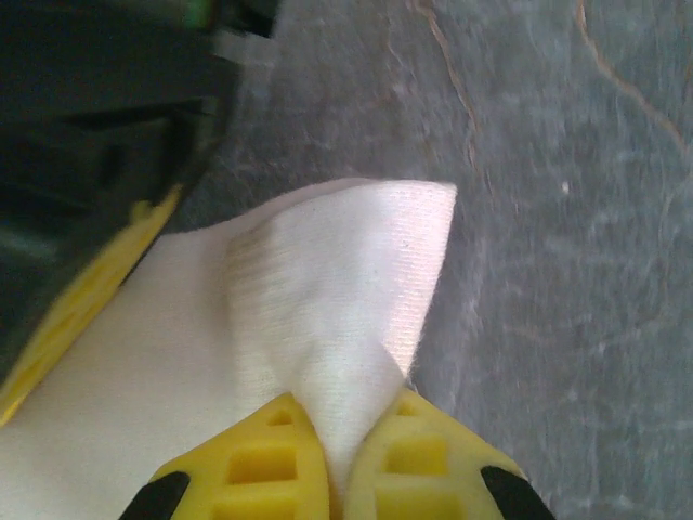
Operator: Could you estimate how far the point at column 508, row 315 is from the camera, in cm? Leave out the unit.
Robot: 13
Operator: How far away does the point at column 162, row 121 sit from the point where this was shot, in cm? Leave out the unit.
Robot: 6
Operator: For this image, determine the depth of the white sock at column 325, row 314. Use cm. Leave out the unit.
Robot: 9
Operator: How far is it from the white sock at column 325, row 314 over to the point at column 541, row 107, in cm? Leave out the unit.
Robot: 11
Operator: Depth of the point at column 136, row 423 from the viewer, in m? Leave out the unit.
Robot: 0.10
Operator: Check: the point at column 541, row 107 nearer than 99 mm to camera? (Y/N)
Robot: N
